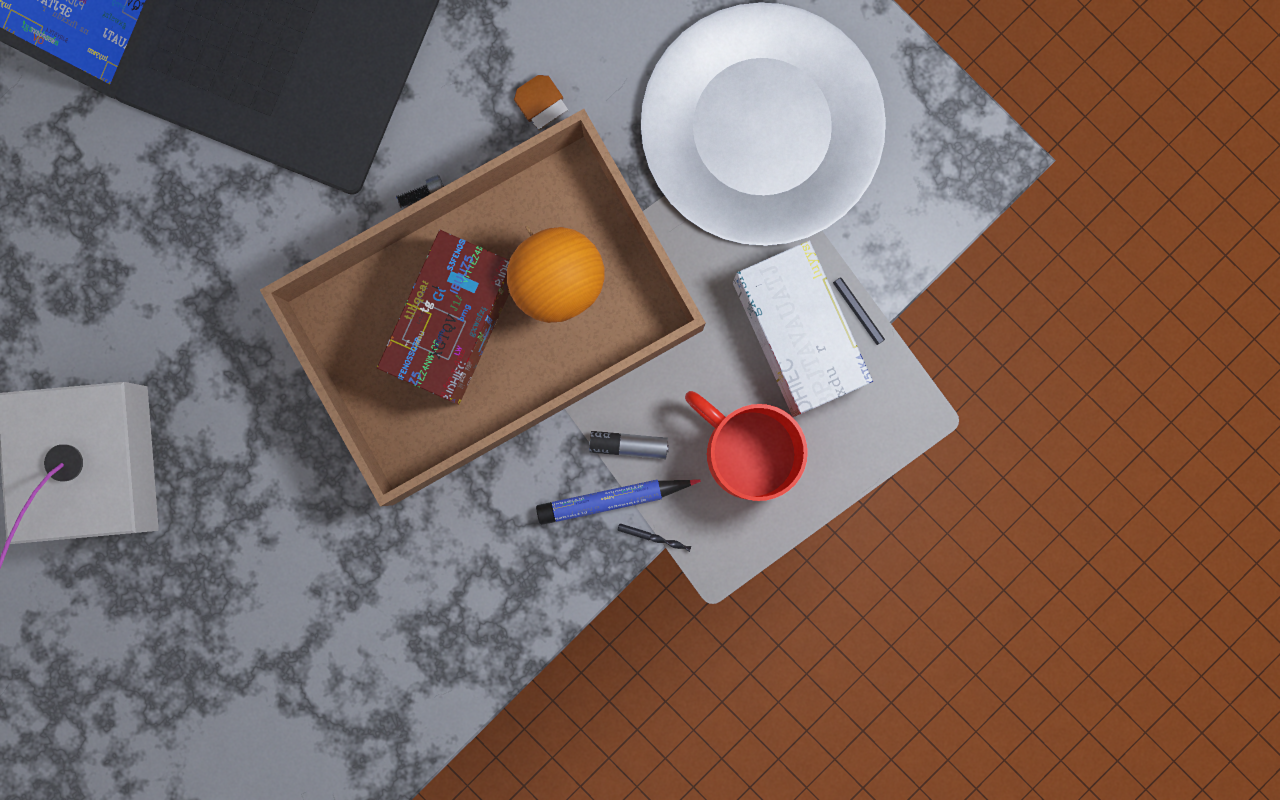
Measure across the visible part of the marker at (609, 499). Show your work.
Real size ≈ 13.9 cm
Edge pixels: (537, 515), (700, 480)
Apparent size = sqrt((700 - 537)^2 + (515 - 480)^2) = 167 px
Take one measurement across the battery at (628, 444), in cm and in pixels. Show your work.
Real size ≈ 6.5 cm
Edge pixels: (590, 441), (668, 448)
Apparent size = sqrt((668 - 590)^2 + (448 - 441)^2) = 78 px
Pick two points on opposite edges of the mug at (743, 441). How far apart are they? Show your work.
Real size ≈ 7.7 cm
Edge pixels: (733, 495), (750, 405)
Apparent size = sqrt((750 - 733)^2 + (495 - 405)^2) = 92 px
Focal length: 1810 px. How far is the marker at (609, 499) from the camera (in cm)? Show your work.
Distance = focal length * real size / apparent size = 1810 * 13.9 / 167 = 150.7 cm
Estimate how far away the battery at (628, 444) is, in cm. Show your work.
Distance = focal length * real size / apparent size = 1810 * 6.5 / 78 = 150.8 cm
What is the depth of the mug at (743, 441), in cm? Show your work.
Distance = focal length * real size / apparent size = 1810 * 7.7 / 92 = 151.5 cm
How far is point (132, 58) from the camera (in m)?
1.534
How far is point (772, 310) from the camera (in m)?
1.458
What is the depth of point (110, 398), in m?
1.459
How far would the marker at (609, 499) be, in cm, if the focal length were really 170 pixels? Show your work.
Distance = focal length * real size / apparent size = 170 * 13.9 / 167 = 14.1 cm
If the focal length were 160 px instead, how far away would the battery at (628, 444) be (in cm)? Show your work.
Distance = focal length * real size / apparent size = 160 * 6.5 / 78 = 13.3 cm
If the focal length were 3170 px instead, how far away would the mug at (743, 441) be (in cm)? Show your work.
Distance = focal length * real size / apparent size = 3170 * 7.7 / 92 = 265.3 cm
